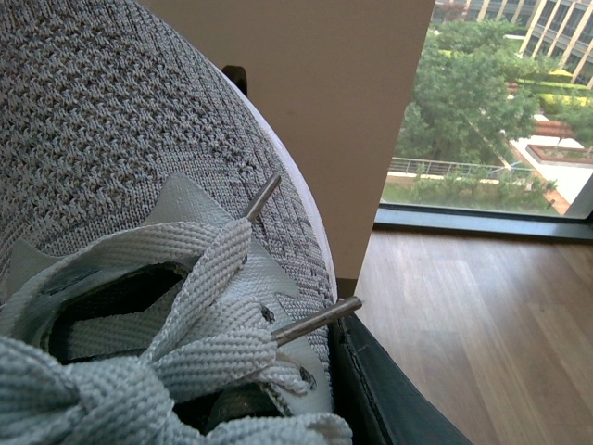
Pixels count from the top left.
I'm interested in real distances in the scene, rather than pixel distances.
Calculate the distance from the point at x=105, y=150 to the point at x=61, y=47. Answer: 39 mm
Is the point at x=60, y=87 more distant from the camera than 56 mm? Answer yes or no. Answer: Yes
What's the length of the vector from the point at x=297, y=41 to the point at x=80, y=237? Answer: 459 mm
